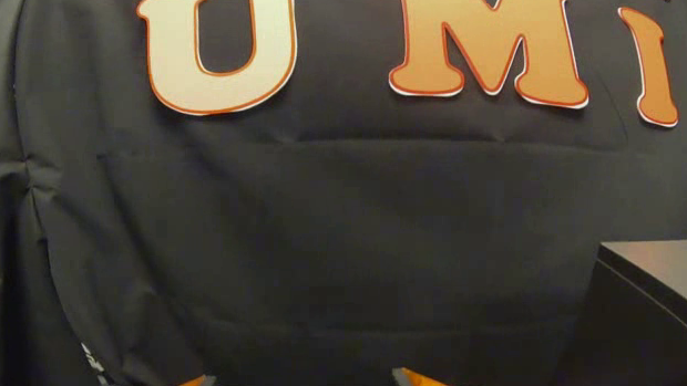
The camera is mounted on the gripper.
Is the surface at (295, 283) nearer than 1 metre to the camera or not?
yes
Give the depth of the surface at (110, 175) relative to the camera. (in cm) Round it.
63 centimetres
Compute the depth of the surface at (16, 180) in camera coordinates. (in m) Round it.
0.48 metres
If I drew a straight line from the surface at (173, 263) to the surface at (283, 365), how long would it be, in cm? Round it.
35 centimetres
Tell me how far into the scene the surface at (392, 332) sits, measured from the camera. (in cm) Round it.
66 centimetres
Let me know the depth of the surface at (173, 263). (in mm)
662 millimetres
